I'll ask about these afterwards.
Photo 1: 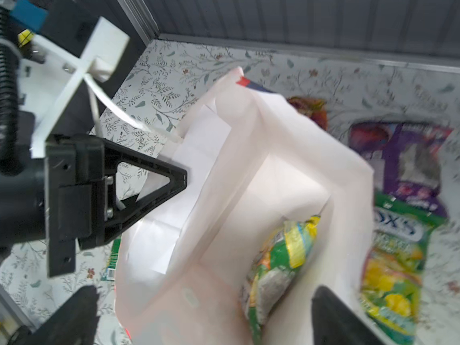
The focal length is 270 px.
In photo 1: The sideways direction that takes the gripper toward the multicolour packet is right.
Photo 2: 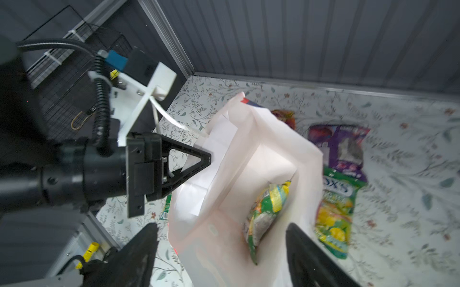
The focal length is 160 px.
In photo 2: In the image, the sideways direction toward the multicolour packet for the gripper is right.
